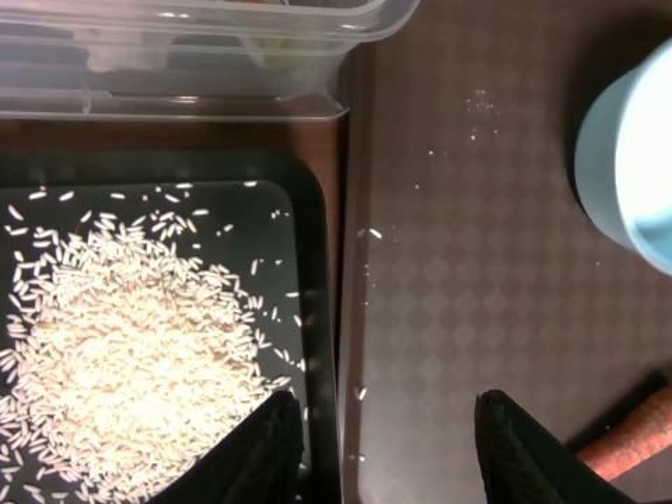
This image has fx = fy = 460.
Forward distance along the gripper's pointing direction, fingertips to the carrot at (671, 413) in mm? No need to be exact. ~120 millimeters
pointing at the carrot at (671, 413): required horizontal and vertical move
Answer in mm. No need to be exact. right: 164 millimeters, down: 123 millimeters
